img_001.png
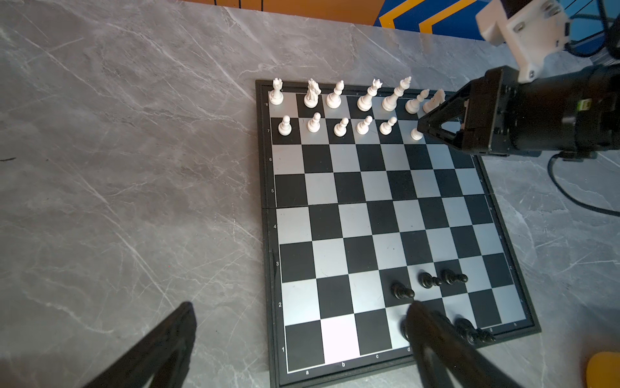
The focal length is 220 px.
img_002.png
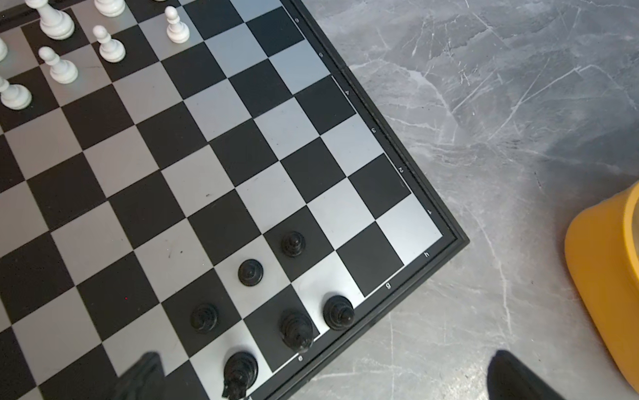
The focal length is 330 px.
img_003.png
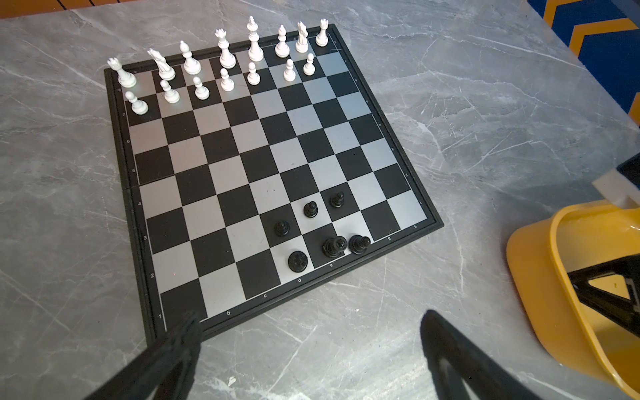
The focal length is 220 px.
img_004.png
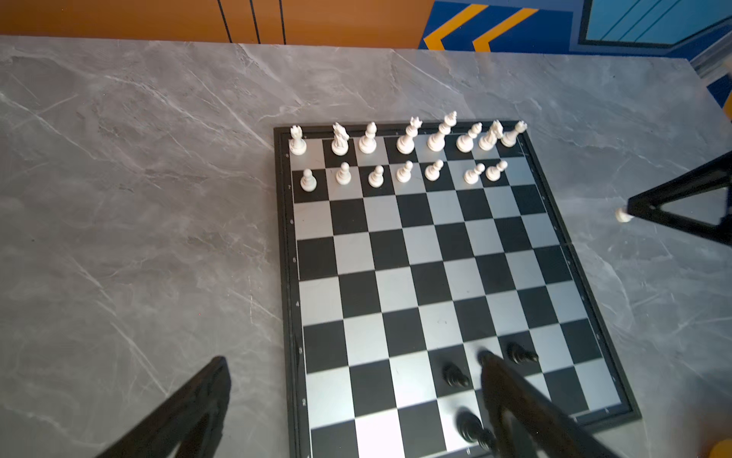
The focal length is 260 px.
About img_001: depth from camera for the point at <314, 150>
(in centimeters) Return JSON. {"estimate_cm": 26.6}
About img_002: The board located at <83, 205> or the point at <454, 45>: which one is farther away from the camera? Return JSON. {"estimate": "point at <454, 45>"}
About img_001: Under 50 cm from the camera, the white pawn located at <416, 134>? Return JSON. {"estimate": true}
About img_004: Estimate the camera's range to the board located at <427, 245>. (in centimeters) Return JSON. {"estimate_cm": 26.3}
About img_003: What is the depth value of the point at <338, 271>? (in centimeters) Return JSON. {"estimate_cm": 23.0}
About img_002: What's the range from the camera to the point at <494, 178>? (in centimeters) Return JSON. {"estimate_cm": 27.8}
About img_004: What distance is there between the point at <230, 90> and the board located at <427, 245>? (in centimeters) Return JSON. {"estimate_cm": 29.1}
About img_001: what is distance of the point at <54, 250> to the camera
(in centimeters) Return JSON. {"estimate_cm": 20.7}
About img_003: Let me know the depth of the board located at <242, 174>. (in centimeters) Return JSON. {"estimate_cm": 25.3}
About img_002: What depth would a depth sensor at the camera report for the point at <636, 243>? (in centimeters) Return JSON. {"estimate_cm": 27.4}
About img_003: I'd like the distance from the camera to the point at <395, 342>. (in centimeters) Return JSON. {"estimate_cm": 23.6}
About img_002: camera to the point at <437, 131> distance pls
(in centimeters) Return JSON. {"estimate_cm": 28.2}
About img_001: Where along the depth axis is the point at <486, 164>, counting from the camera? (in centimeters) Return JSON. {"estimate_cm": 34.3}
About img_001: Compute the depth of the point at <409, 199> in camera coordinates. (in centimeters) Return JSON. {"estimate_cm": 27.2}
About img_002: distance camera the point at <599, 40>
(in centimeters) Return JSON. {"estimate_cm": 33.0}
